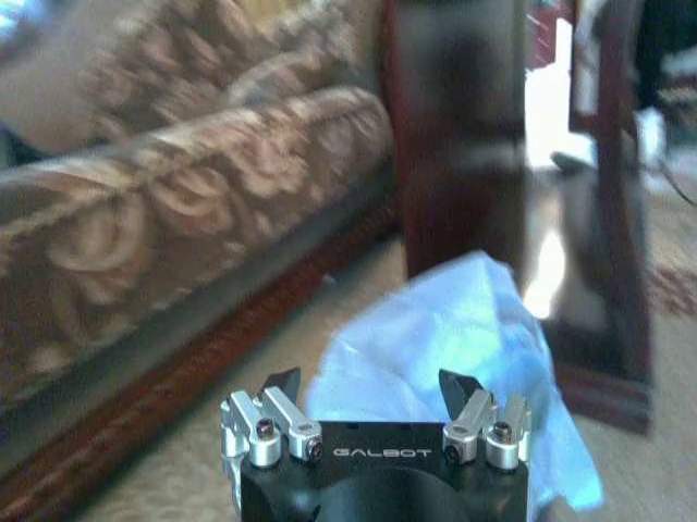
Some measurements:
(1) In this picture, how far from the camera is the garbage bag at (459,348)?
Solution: 13.6 inches or so.
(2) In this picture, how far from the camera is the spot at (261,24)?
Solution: 61.6 inches or so.
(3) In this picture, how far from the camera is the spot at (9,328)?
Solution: 18.2 inches or so.
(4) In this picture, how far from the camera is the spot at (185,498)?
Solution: 25.2 inches or so.
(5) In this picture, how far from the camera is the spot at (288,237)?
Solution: 36.8 inches or so.
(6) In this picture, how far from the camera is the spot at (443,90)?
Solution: 27.3 inches or so.
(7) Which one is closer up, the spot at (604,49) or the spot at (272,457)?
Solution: It's the spot at (272,457).
